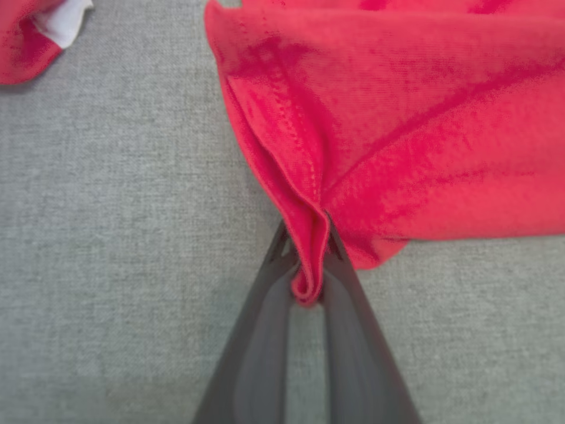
How far does the camera sit from pixel 70,310?
~97 mm.
Is pixel 384,280 less than 42 mm away from where the picture was taken?
No.
How far off is the garment located at 448,129 from whoever took this picture?
~97 mm.
Could you work out the distance between the garment located at 448,129 and pixel 512,333?
~74 mm.
Guess how far pixel 512,333 is from the lens.
~93 mm.
